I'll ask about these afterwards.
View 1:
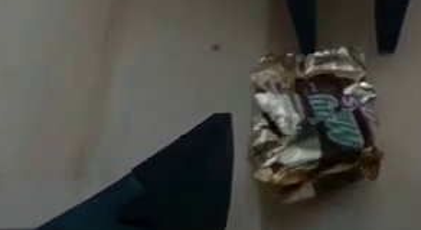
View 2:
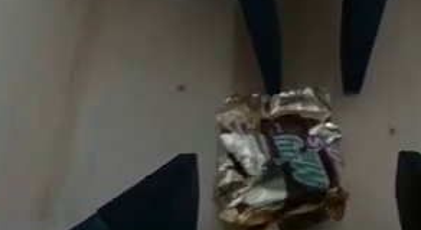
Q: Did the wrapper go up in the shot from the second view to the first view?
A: yes
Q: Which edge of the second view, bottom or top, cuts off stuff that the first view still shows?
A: bottom
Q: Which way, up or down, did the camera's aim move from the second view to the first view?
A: down
